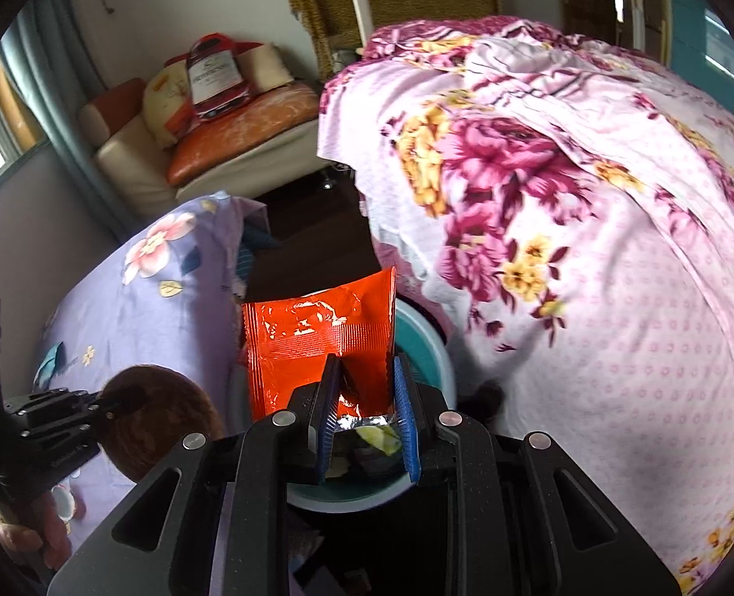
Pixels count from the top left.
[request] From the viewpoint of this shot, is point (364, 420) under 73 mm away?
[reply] No.
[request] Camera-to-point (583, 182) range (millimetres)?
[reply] ~184 mm.
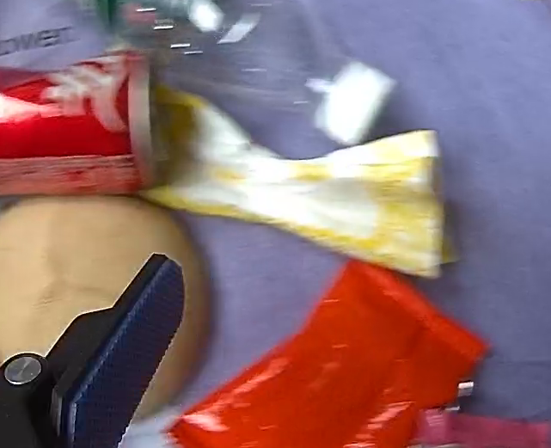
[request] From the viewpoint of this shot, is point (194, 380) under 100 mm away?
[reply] No.
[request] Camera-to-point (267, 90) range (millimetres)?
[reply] ~241 mm.
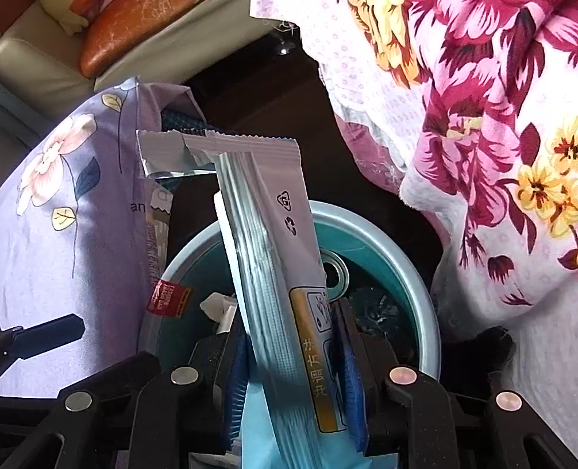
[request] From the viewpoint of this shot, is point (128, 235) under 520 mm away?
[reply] Yes.
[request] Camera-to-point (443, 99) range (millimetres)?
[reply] ~171 mm.
